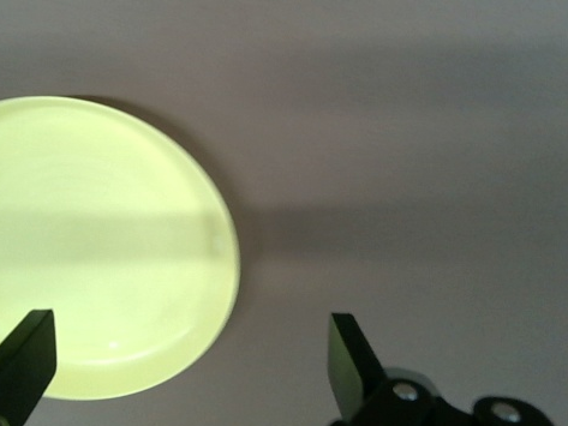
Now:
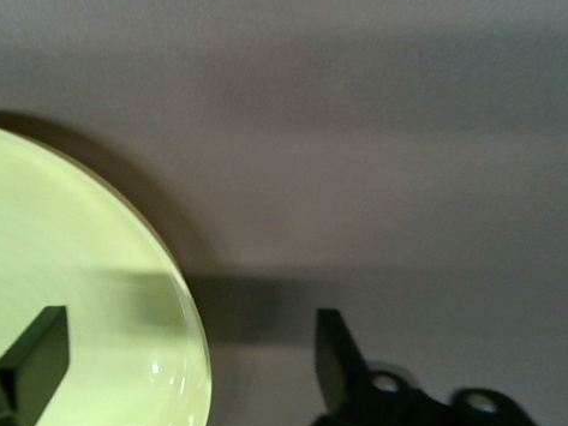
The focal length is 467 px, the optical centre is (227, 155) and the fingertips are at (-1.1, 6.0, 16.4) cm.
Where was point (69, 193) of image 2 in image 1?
[145, 153]
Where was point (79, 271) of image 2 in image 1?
[148, 208]
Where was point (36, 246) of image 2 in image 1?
[118, 190]
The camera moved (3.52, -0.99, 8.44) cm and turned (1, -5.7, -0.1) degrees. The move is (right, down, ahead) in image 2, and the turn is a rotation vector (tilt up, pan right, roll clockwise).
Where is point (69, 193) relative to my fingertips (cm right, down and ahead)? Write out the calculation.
Match in image 1: (145, 153)
Lens distortion: small
Without the rotation = (145, 153) rotated by (-1, 5.7, 0.1) degrees = (192, 161)
Shift in x = 192 - 69 = 123 px
Pixels from centre = 192 - 227 = -35 px
Depth = (focal length * move right - pixels from centre * move ahead) / shift = (467 * 3.52 - (-35) * 8.44) / 123 = (1643.84 - (-295.4)) / 123 = 1939.24 / 123 = 15.8 cm
Right of the camera = (x - centre x) * depth / focal length = (69 - 227) * 15.8 / 467 = -5.3 cm
Down from the camera = (y - centre y) * depth / focal length = (193 - 155) * 15.8 / 467 = 1.3 cm
From the fingertips = (right, down, depth) - fingertips = (-5.3, 1.3, 15.8) - (-1.1, 6.0, 16.4) = (-4.2, -4.7, -0.6) cm
Between the fingers? no
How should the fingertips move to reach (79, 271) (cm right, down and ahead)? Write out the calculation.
Match in image 1: (148, 208)
Lens distortion: small
Without the rotation = (148, 208) rotated by (-1, 5.7, 0.1) degrees = (195, 216)
Shift in x = 195 - 79 = 116 px
Pixels from centre = 195 - 227 = -32 px
Depth = (focal length * move right - pixels from centre * move ahead) / shift = (467 * 3.52 - (-32) * 8.44) / 116 = (1643.84 - (-270.08)) / 116 = 1913.92 / 116 = 16.5 cm
Right of the camera = (x - centre x) * depth / focal length = (79 - 227) * 16.5 / 467 = -5.2 cm
Down from the camera = (y - centre y) * depth / focal length = (271 - 155) * 16.5 / 467 = 4.1 cm
From the fingertips = (right, down, depth) - fingertips = (-5.2, 4.1, 16.5) - (-1.1, 6.0, 16.4) = (-4.1, -1.9, 0.1) cm
Between the fingers? no
